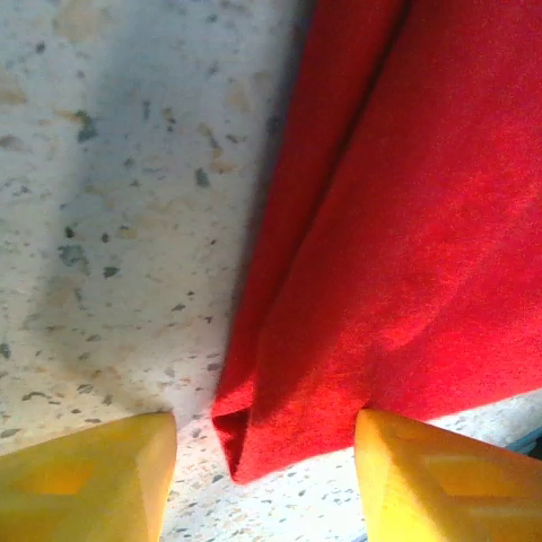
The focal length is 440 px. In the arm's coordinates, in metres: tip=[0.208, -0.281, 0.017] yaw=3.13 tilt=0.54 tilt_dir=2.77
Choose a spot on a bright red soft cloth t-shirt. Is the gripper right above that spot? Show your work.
Bright red soft cloth t-shirt: at (433, 271)
Where the gripper would land: (261, 431)
Error right in the image ≈ 0.039 m
Error up in the image ≈ 0.029 m
Image right, in the arm's axes = (cos(yaw), sin(yaw)) = (cos(3.13), sin(3.13)) = (-1.000, 0.012)
Image up, in the arm's axes = (-sin(yaw), cos(yaw)) = (-0.012, -1.000)
Move = error right × image right + error up × image up = 0.039 × (-1.000, 0.012) + 0.029 × (-0.012, -1.000) = (-0.039, -0.029) m
Goal = tip + move = (0.208, -0.281) + (-0.039, -0.029) = (0.169, -0.310) m
Distance to move = √((-0.039)² + (-0.029)²) = 0.049 m
Lined up (within 0.02 m)? 0.049 ≥ 0.02, so no
